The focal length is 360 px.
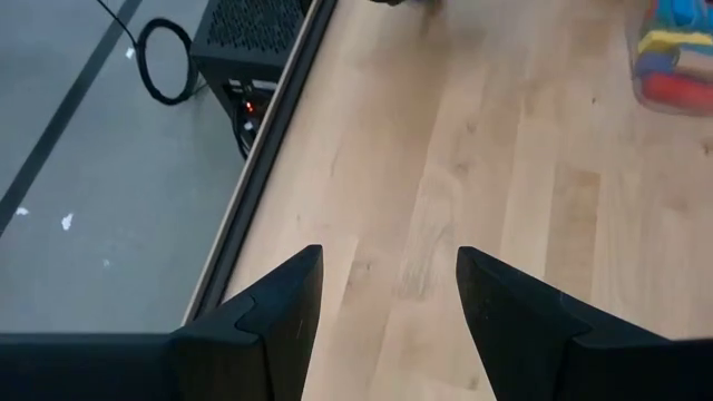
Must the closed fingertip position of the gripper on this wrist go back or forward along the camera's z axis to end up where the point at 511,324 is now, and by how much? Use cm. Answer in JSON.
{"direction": "back", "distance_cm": 3.4}

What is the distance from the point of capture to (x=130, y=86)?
1.440 m

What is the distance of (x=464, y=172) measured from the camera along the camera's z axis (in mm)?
397

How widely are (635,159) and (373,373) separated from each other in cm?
36.8

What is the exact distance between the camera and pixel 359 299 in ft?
1.163

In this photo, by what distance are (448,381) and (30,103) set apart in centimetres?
184.9

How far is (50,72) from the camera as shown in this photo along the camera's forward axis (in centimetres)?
146.3

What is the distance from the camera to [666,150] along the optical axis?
404 mm

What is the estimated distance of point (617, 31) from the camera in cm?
45.4

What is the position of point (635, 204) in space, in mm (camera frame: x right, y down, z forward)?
(298, 0, 385)

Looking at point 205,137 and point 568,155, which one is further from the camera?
point 205,137

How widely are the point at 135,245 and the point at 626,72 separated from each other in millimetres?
1393

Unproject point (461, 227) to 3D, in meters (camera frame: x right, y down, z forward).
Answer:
(0.107, 0.025, 0.377)

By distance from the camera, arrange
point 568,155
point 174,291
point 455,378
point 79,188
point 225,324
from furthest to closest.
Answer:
point 79,188
point 174,291
point 568,155
point 455,378
point 225,324

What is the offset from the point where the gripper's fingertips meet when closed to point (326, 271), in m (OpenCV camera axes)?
(-0.043, 0.048, 0.254)

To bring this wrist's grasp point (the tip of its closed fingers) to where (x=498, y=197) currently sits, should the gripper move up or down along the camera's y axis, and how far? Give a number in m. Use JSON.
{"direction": "up", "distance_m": 0.026}

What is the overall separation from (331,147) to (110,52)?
5.221 feet

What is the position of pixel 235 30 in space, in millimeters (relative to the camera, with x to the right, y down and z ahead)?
(-278, -390, 804)

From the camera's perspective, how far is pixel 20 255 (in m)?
1.224

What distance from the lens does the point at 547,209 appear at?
38.3 cm

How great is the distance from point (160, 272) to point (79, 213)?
39.0 centimetres

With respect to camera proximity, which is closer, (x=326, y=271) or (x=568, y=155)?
(x=326, y=271)

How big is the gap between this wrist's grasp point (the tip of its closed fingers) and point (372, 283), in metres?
0.257

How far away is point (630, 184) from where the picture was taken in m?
0.392

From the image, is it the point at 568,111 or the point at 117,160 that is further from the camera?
the point at 117,160

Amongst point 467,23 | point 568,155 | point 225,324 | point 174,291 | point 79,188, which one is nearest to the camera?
point 225,324

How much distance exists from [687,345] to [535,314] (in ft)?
0.092
